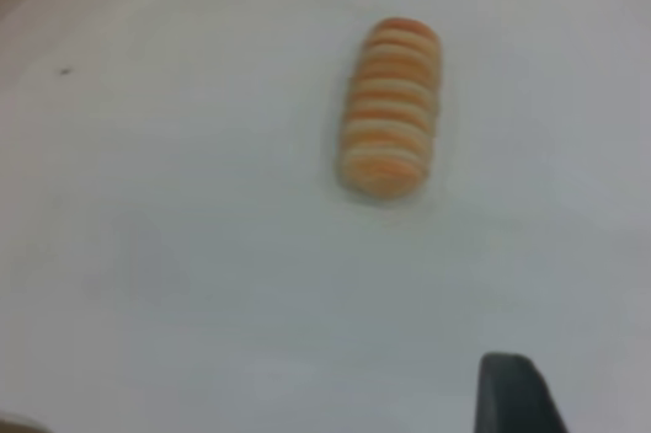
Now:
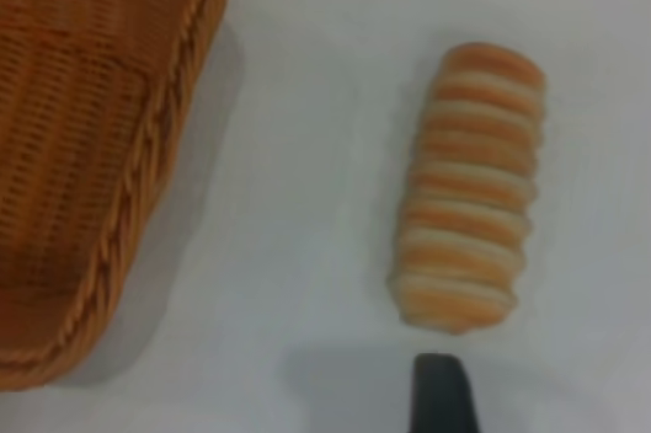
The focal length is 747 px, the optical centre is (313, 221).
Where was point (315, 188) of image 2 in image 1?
[283, 118]
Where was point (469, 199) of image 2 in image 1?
[392, 100]
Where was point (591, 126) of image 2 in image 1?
[484, 84]
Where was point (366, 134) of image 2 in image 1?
[320, 86]
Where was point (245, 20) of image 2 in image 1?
[232, 19]
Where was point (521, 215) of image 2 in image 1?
[431, 113]
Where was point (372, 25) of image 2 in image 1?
[323, 24]
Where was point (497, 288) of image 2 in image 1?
[416, 153]
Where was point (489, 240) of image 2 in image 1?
[408, 123]
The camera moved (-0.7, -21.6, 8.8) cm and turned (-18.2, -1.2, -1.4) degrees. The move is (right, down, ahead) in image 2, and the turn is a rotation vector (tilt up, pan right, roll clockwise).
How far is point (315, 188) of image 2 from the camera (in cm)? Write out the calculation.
Same point in image 1: (283, 118)
Lens distortion: small
With the camera's turn undone = (283, 118) rotated by (18.2, 1.2, 1.4) degrees = (302, -145)
Disparity in y = -145 - 188 = -333 px
Pixels from centre = -145 - 221 = -366 px
Depth = (focal length * move down - pixels from centre * move ahead) / disparity = (747 * (-21.6) - (-366) * 8.8) / (-333) = (-16135.2 - (-3220.8)) / (-333) = -12914.4 / (-333) = 38.8 cm
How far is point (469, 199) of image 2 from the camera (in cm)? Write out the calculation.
Same point in image 1: (392, 100)
Lens distortion: small
With the camera's turn undone = (392, 100) rotated by (18.2, 1.2, 1.4) degrees = (424, -164)
Disparity in y = -164 - 199 = -363 px
Pixels from centre = -164 - 221 = -385 px
Depth = (focal length * move down - pixels from centre * move ahead) / disparity = (747 * (-21.6) - (-385) * 8.8) / (-363) = (-16135.2 - (-3388)) / (-363) = -12747.2 / (-363) = 35.1 cm
